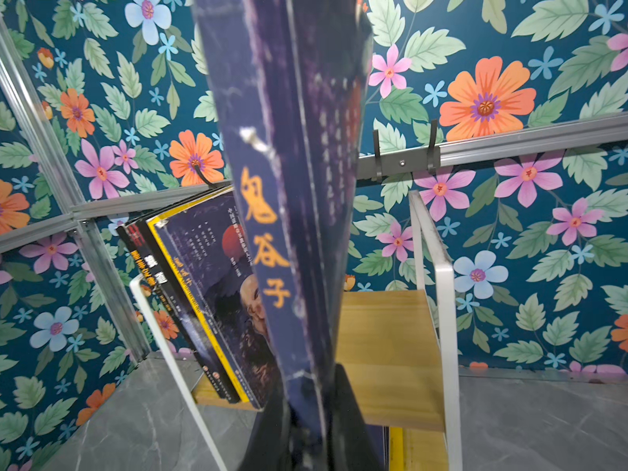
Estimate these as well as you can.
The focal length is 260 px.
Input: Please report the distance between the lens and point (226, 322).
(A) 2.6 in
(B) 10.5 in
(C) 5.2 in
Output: B
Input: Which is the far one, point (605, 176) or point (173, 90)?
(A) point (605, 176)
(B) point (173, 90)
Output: B
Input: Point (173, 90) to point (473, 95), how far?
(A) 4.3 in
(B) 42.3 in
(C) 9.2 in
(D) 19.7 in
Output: D
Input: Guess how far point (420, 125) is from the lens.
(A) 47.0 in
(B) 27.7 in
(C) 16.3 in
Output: C
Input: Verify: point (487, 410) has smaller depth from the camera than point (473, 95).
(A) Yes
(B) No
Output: B
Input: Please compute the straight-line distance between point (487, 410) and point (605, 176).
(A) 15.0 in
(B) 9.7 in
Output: A
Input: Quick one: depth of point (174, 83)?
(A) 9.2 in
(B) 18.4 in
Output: B
